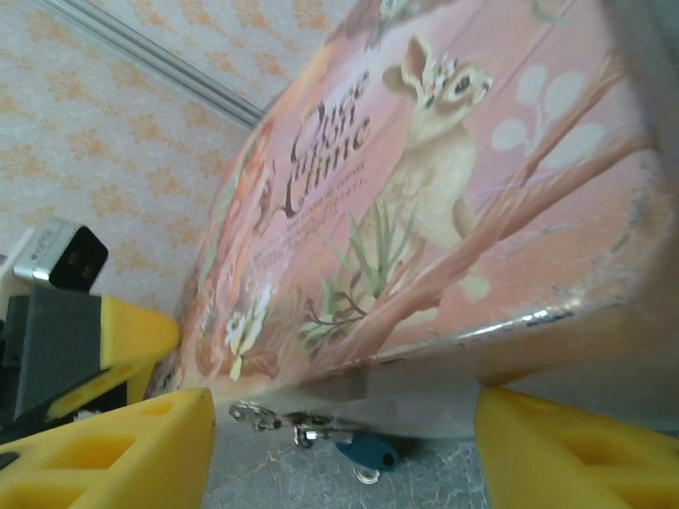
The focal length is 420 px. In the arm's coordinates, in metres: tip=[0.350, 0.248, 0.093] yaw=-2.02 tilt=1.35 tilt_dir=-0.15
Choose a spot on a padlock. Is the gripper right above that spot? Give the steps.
Padlock: at (366, 450)
Where the gripper would land: (345, 406)
Offset right in the picture ~ -0.058 m (measured parallel to the ground, though from here the point appears right of the landing spot)
Offset up in the picture ~ 0.015 m (measured parallel to the ground, though from here the point appears below the landing spot)
Picture right, in the arm's axes = (cos(yaw), sin(yaw)) = (cos(-2.02), sin(-2.02)) = (-0.434, -0.901)
Picture up, in the arm's axes = (-sin(yaw), cos(yaw)) = (0.901, -0.434)
Move = offset right * picture right + offset up * picture up = -0.058 * (-0.434, -0.901) + 0.015 * (0.901, -0.434) = (0.039, 0.046) m
New position = tip + move = (0.350, 0.248) + (0.039, 0.046) = (0.389, 0.294) m
Distance to move = sqrt(0.039**2 + 0.046**2) = 0.060 m
Lined up (within 0.02 m)? 0.060 >= 0.02, so no
